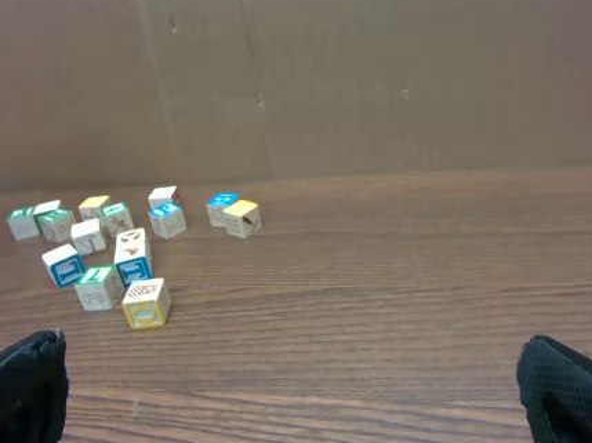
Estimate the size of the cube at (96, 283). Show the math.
True size ≈ 4.4 cm
Opposite edges: (89, 268), (109, 308)
Size in pixels = √((109 - 89)² + (308 - 268)²) = 45 px
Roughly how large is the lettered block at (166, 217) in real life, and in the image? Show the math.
True size ≈ 3.9 cm
Opposite edges: (162, 204), (173, 236)
Size in pixels = √((173 - 162)² + (236 - 204)²) = 34 px
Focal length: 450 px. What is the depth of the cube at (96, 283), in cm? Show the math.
Distance = focal length · true size / size in pixels = 450 · 4.4 / 45 = 44.0 cm
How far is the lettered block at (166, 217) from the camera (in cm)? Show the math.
Distance = focal length · true size / size in pixels = 450 · 3.9 / 34 = 51.6 cm
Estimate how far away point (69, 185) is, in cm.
73.3
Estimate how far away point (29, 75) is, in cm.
65.6
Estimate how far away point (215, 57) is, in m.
0.592
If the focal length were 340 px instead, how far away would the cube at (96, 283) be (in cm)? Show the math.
Distance = focal length · true size / size in pixels = 340 · 4.4 / 45 = 33.2 cm
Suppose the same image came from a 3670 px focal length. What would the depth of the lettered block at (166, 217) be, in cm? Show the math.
Distance = focal length · true size / size in pixels = 3670 · 3.9 / 34 = 421.0 cm
